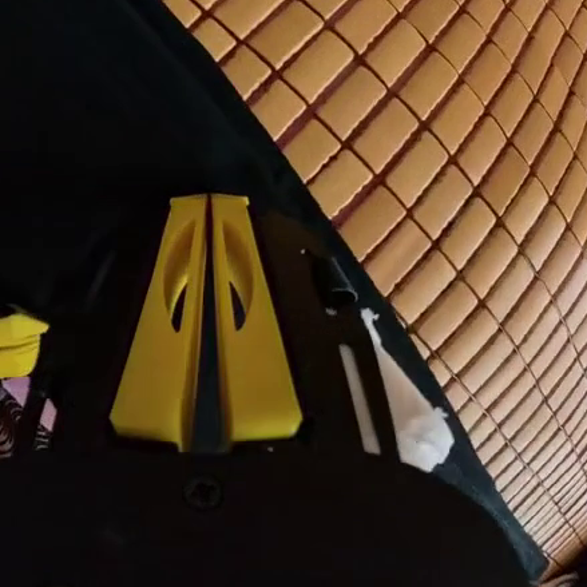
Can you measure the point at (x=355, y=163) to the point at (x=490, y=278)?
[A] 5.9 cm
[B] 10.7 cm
[B]
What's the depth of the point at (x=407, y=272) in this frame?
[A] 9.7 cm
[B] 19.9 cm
[B]
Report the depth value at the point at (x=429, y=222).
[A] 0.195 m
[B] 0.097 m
[A]
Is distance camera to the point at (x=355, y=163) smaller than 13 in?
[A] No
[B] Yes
[B]
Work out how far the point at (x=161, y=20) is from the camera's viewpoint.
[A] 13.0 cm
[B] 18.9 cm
[A]
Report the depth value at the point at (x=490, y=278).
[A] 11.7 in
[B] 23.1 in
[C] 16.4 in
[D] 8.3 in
[D]
